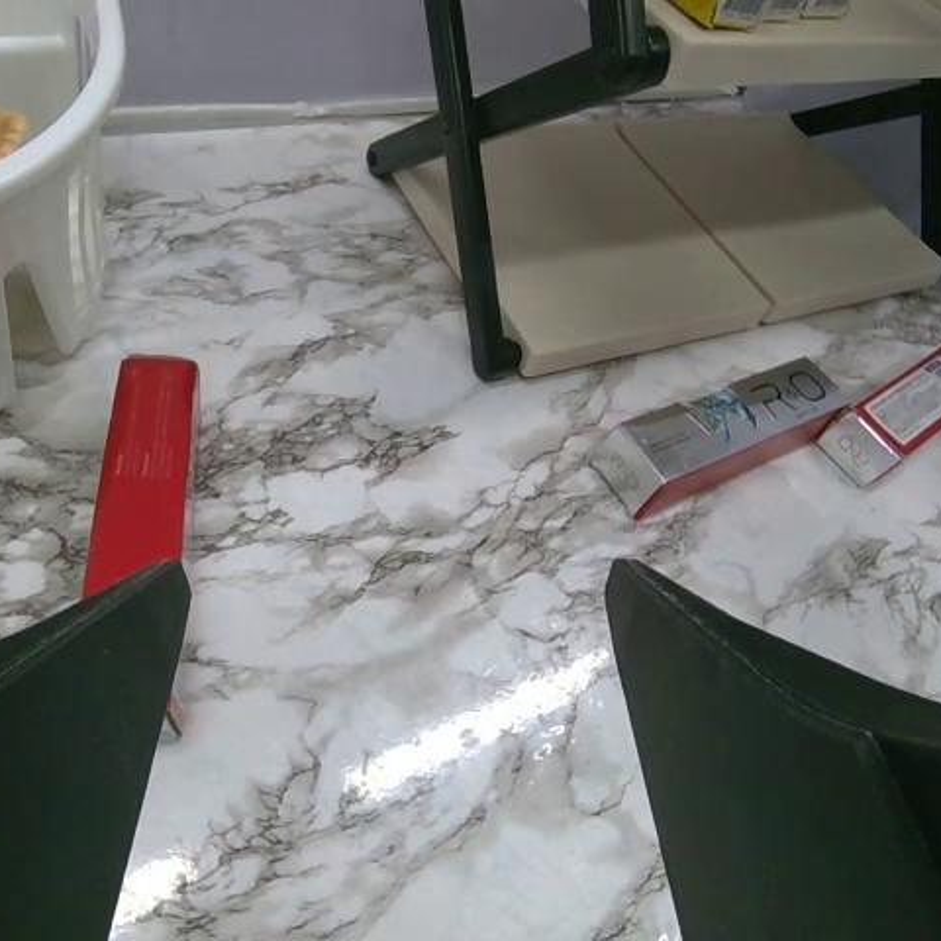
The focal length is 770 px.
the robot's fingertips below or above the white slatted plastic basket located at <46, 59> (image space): below
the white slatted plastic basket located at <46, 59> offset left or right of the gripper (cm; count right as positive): -21.3
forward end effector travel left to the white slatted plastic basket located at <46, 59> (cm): 39.1
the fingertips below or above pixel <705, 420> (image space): below
